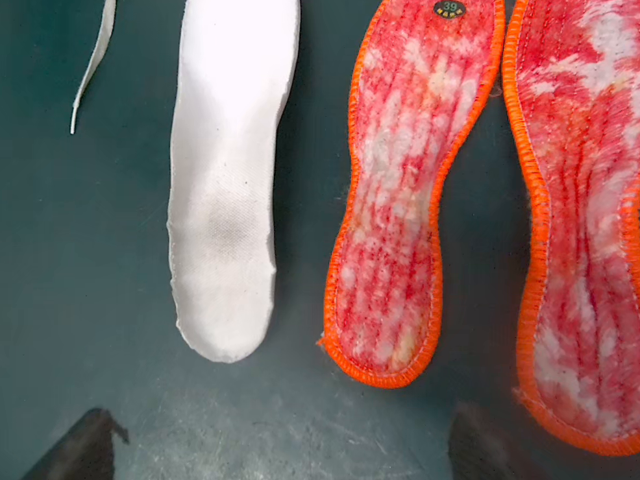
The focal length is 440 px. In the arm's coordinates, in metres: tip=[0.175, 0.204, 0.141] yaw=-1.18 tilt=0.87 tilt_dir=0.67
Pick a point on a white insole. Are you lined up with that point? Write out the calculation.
White insole: pixel (232, 144)
Where the gripper would land if it went straight down: (365, 400)
Offset right in the image: about -0.066 m
Offset up in the image: about 0.127 m
Image right, in the arm's axes = (cos(yaw), sin(yaw)) = (cos(-1.18), sin(-1.18)) = (0.381, -0.925)
Image up, in the arm's axes = (-sin(yaw), cos(yaw)) = (0.925, 0.381)
Move = offset right * image right + offset up * image up = -0.066 * (0.381, -0.925) + 0.127 * (0.925, 0.381) = (0.092, 0.109) m
Goal = tip + move = (0.175, 0.204) + (0.092, 0.109) = (0.267, 0.313) m
Length of the move = sqrt(0.092^2 + 0.109^2) = 0.143 m
Lined up (within 0.02 m)? 0.143 >= 0.02, so no
